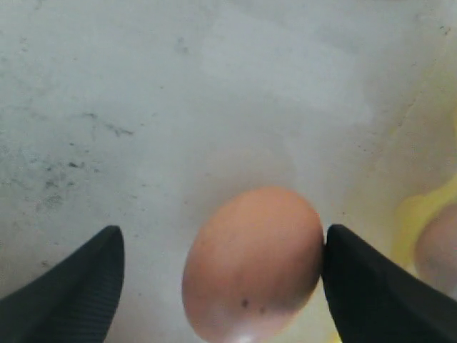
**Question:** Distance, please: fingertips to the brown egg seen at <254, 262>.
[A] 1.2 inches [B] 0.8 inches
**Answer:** B

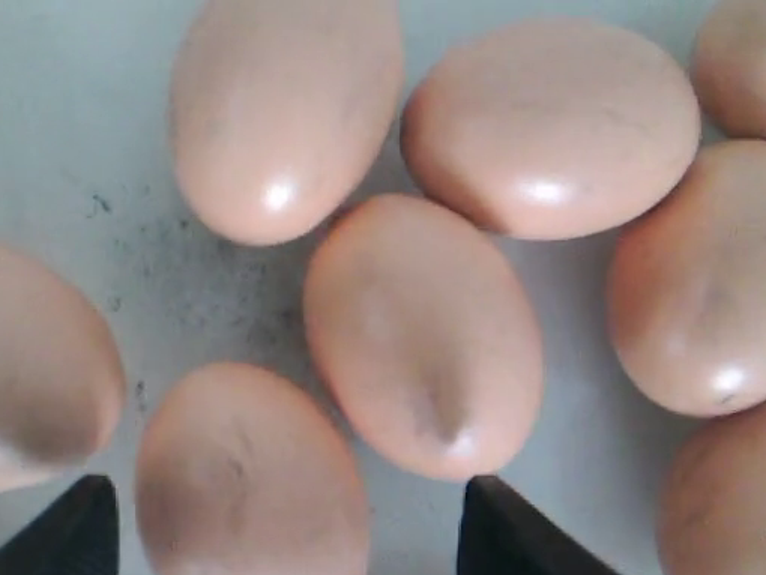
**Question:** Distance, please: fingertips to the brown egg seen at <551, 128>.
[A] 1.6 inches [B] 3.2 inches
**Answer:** B

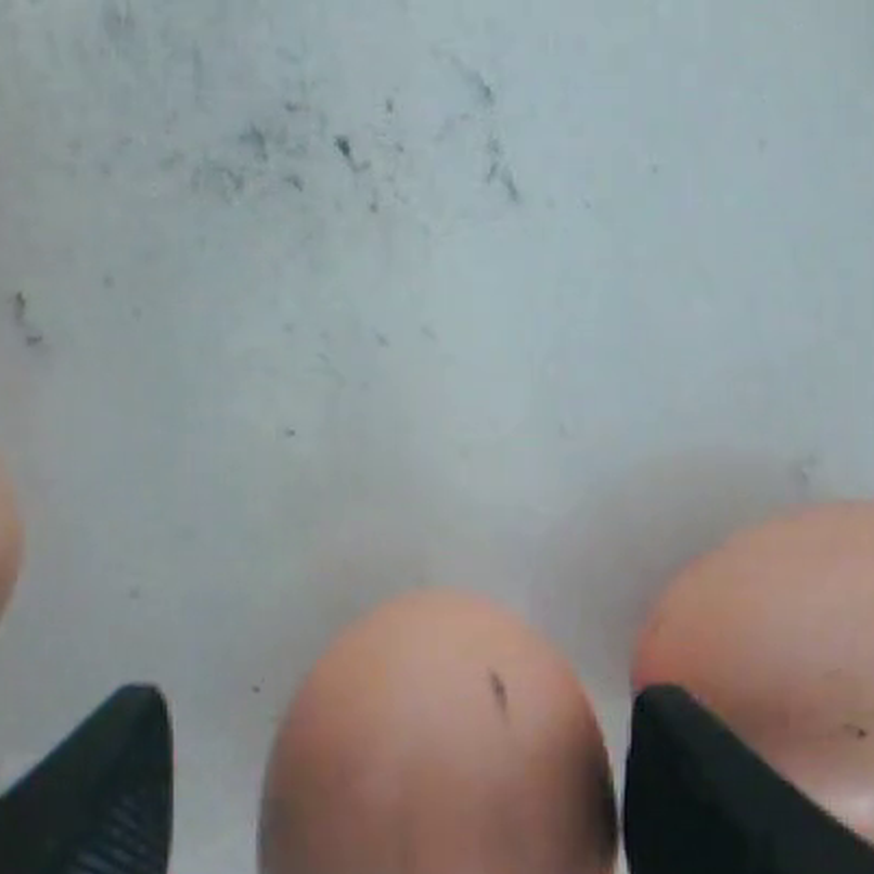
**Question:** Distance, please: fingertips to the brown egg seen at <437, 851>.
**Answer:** 0.7 inches

